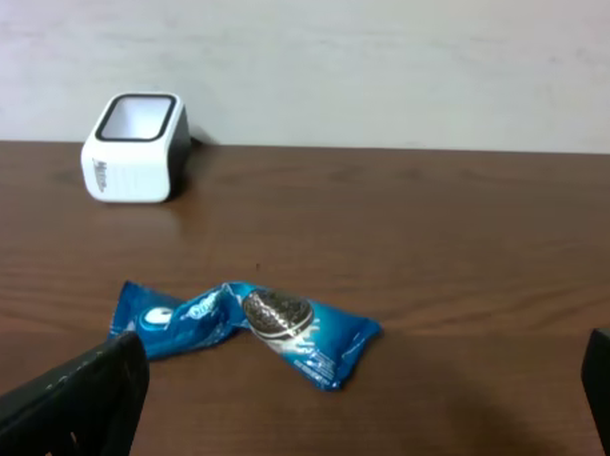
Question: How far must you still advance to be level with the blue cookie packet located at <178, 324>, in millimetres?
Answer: 148 mm

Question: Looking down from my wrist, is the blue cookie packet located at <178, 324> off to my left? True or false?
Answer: true

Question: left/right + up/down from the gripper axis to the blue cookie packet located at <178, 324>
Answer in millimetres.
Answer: left by 116 mm, down by 107 mm

